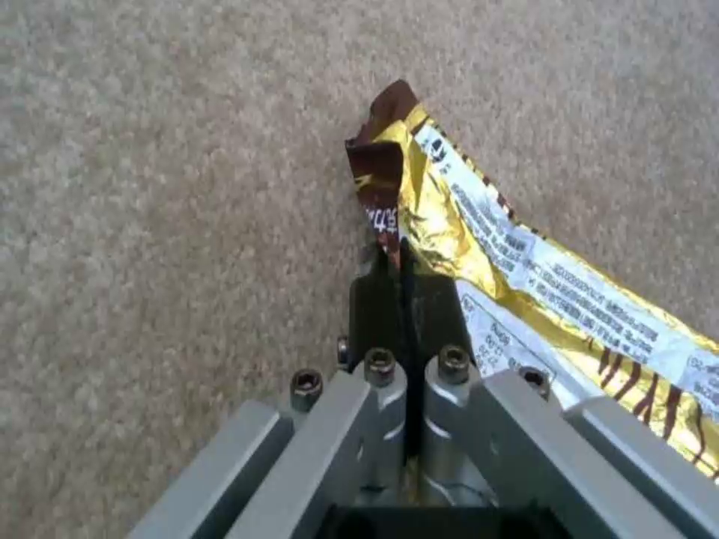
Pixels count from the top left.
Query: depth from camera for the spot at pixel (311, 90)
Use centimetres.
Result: approximately 14.6 cm
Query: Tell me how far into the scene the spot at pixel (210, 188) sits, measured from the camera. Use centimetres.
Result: approximately 12.3 cm
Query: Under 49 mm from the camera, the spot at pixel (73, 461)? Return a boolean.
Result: false
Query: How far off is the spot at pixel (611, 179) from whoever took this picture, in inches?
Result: approximately 6.9 in
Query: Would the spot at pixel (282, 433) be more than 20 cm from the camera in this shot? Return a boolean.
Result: false
